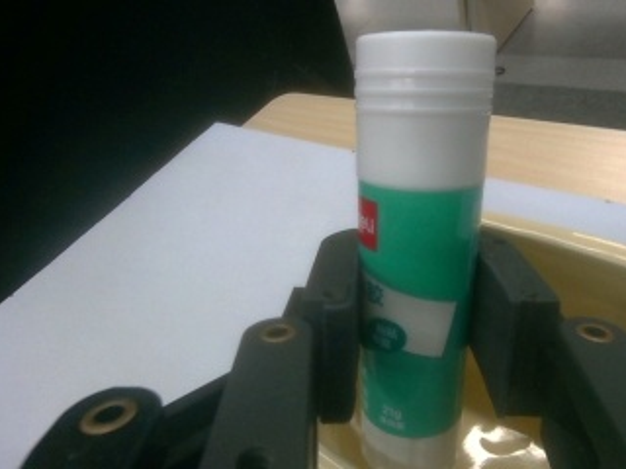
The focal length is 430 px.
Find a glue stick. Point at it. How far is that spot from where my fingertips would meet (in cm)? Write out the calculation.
Where the fingertips would meet: at (408, 259), depth: about 11.2 cm
Glue stick: at (423, 69), depth: about 7.1 cm
Forward = object depth - fingertip depth = 7.1 - 11.2 = -4.1 cm
Right of the fingertips: about -0.1 cm
Down from the fingertips: about -3.4 cm
Distance = sqrt(forward^2 + right^2 + down^2) = sqrt((-4.1)^2 + (-0.1)^2 + (-3.4)^2) = 5.3 cm
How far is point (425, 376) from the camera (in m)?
0.088
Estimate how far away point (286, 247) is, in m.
0.308
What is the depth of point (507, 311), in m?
0.073
